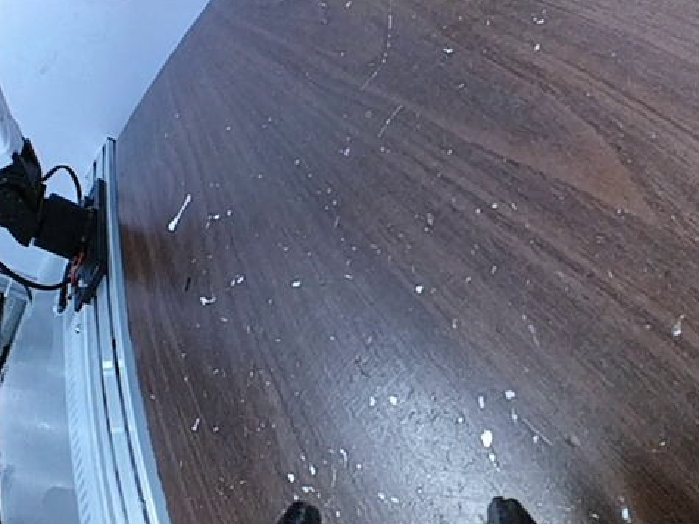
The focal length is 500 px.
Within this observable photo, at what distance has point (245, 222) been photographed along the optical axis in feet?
0.95

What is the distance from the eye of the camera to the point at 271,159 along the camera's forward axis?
293 millimetres

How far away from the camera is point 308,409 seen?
7.94 inches

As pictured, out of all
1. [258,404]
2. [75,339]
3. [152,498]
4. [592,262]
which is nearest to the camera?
[592,262]

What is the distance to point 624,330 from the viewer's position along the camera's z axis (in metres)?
0.13

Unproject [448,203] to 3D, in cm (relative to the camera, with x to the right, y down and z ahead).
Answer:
(3.7, -2.2, 18.7)

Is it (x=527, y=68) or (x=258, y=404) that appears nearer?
(x=527, y=68)

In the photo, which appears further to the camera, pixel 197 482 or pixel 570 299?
pixel 197 482

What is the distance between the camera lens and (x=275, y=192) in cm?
27.7

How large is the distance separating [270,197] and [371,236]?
0.09 m

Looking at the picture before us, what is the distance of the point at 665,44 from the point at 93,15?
67.1cm

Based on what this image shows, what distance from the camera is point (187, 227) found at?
0.35 m

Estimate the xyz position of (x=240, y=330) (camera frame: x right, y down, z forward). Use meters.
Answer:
(-0.057, 0.035, 0.255)

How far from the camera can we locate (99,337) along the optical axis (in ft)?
1.36

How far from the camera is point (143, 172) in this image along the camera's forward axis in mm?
477

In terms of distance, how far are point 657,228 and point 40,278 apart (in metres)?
0.84

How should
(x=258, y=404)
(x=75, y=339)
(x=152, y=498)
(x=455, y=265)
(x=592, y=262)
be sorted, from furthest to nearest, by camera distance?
(x=75, y=339) > (x=152, y=498) > (x=258, y=404) > (x=455, y=265) > (x=592, y=262)

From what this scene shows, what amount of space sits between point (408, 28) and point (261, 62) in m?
0.16

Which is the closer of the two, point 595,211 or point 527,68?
point 595,211

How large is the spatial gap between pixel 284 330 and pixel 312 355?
2.5 centimetres

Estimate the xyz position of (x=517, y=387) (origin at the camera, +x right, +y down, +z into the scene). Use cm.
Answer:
(5.1, 3.9, 14.4)

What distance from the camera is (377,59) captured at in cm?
25.6

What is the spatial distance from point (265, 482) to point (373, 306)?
9.3 centimetres
